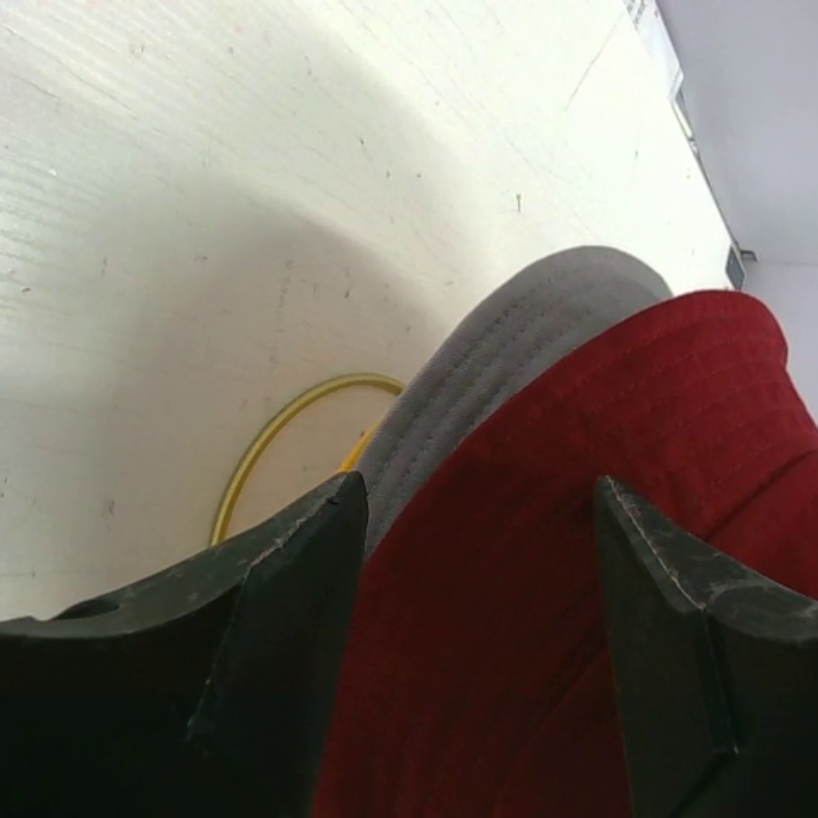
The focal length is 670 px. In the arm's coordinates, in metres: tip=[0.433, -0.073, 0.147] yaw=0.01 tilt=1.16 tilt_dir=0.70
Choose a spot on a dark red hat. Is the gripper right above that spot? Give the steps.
Dark red hat: at (474, 699)
Where the gripper would land: (427, 479)
Error right in the picture ≈ -0.006 m (measured in the arm's xy plane; from this camera angle, the point appears right of the landing spot)
Error up in the picture ≈ -0.049 m
Picture right, in the arm's axes = (cos(yaw), sin(yaw)) = (cos(0.01), sin(0.01)) = (1.000, 0.010)
Picture up, in the arm's axes = (-sin(yaw), cos(yaw)) = (-0.010, 1.000)
Move = error right × picture right + error up × picture up = -0.006 × (1.000, 0.010) + (-0.049) × (-0.010, 1.000) = (-0.006, -0.049) m
Target = tip + move = (0.433, -0.073) + (-0.006, -0.049) = (0.427, -0.122) m
Length of the move = √((-0.006)² + (-0.049)²) = 0.049 m
Lined up (within 0.02 m)? 0.049 ≥ 0.02, so no
